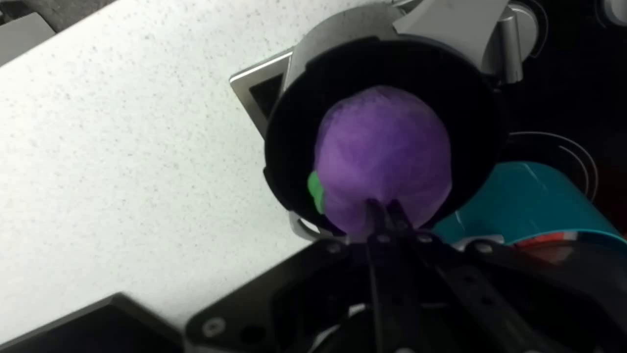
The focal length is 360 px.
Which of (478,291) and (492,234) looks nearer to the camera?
(478,291)

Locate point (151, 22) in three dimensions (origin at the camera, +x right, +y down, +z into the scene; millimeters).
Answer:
(-100, -95, 221)

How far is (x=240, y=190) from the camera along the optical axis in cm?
30.4

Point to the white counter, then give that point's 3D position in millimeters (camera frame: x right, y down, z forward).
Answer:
[147, 146], at (-130, -23, 280)

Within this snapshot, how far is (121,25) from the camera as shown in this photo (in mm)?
223

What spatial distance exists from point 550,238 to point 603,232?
0.028 m

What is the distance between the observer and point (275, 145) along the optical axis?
0.177 m

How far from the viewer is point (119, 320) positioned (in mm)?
407

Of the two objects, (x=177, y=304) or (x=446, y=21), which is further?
(x=177, y=304)

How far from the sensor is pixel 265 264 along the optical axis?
1.186 ft

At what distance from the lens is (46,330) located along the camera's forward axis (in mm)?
434

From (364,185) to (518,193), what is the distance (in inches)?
5.15

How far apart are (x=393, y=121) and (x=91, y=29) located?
7.87 inches

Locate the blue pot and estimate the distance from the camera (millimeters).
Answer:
(529,201), 222 millimeters

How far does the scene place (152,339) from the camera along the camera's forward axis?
1.413 ft

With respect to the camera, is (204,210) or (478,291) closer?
(478,291)

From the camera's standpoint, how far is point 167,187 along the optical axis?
305 millimetres

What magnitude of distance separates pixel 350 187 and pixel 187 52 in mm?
149

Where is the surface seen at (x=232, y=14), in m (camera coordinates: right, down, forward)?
(-0.050, -0.098, 0.217)
